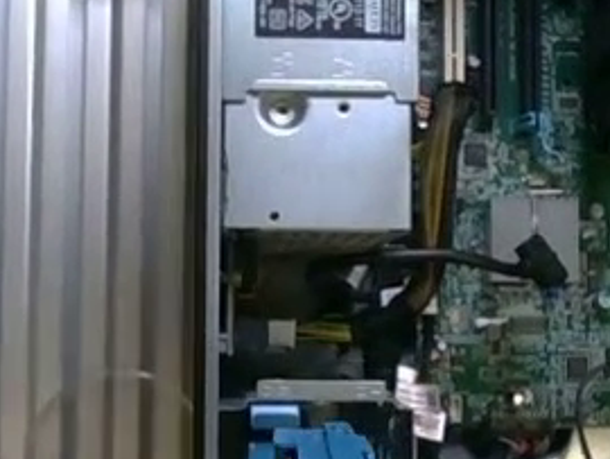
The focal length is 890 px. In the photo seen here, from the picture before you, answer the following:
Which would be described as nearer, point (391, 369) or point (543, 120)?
point (391, 369)

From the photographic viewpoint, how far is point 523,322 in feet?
1.47

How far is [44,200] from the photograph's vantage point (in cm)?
46.1

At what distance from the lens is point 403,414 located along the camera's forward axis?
30.4 cm

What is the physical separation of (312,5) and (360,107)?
0.04m

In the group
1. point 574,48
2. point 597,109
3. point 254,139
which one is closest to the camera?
point 254,139

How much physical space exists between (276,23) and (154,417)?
0.24 meters

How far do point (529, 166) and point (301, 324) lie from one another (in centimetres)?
16.2

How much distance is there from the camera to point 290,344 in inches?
13.99

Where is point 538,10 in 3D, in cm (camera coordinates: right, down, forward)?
(11.8, -11.1, 46.1)

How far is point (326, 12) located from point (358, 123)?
39 millimetres

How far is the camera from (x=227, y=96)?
0.978ft

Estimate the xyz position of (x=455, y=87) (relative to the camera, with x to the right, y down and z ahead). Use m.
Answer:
(0.062, -0.059, 0.376)

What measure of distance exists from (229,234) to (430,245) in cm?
10.1

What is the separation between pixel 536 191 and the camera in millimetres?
451

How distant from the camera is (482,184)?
1.488 feet

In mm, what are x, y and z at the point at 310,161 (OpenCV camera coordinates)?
(2, -22, 300)

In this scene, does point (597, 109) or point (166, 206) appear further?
point (166, 206)

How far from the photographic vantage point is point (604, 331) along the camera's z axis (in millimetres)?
451

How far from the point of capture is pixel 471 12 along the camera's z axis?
1.501 feet

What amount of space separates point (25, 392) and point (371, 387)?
0.23 meters

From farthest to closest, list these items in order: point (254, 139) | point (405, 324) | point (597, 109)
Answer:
point (597, 109) > point (405, 324) > point (254, 139)

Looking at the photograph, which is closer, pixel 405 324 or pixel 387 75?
pixel 387 75
